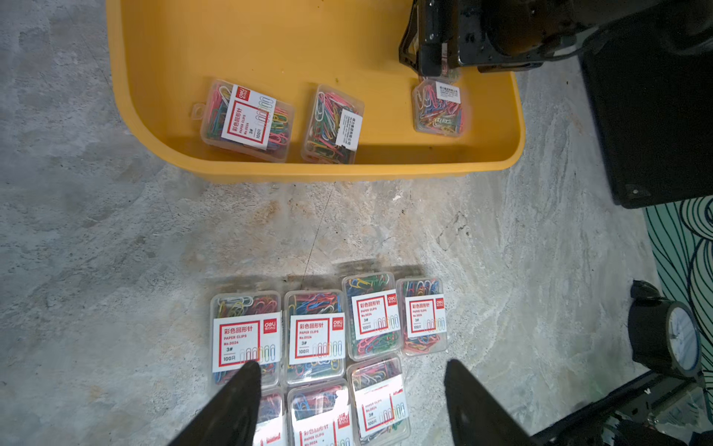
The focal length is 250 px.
distance from camera to the yellow tray at (283, 47): 10 in.
the yellow tray at (283, 47) lateral side: Left.
the yellow tray at (283, 47) offset above or below gripper aim (wrist camera): Up: 5 in.
